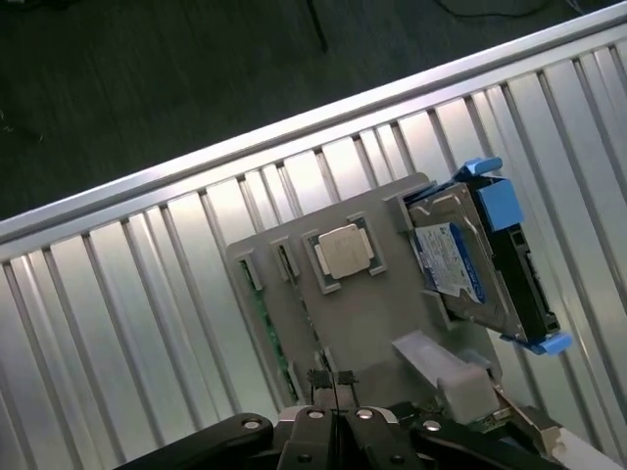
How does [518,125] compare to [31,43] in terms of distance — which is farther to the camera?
[31,43]

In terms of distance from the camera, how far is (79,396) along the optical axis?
36.4cm

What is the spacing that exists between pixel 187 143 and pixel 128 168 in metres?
0.201

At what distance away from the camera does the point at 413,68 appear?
127.2cm

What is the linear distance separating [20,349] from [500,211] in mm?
429

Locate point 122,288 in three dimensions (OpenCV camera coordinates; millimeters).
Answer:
(-182, 47, 369)

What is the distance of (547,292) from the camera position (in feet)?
1.255

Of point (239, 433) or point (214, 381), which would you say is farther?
point (214, 381)

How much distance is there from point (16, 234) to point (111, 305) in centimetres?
11.7

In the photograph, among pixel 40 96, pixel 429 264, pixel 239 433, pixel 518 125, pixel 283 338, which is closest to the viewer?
pixel 239 433

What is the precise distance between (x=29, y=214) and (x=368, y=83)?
1116 millimetres

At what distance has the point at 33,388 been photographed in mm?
363

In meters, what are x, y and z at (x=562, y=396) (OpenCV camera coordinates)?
(0.249, 0.156, 0.379)

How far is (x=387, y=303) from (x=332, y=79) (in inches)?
41.84

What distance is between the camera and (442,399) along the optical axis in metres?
0.245

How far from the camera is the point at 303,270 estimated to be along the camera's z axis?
364 millimetres

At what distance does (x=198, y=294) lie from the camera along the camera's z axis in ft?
1.218

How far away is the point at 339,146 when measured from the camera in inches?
14.94

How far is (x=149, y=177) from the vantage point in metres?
0.372

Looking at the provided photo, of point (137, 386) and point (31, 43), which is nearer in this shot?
point (137, 386)

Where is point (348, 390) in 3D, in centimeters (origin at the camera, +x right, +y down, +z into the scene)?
(1.3, 5.3, 13.6)

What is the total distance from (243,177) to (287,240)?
0.083 meters

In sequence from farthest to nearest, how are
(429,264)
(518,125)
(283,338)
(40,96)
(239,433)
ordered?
1. (40,96)
2. (518,125)
3. (283,338)
4. (429,264)
5. (239,433)
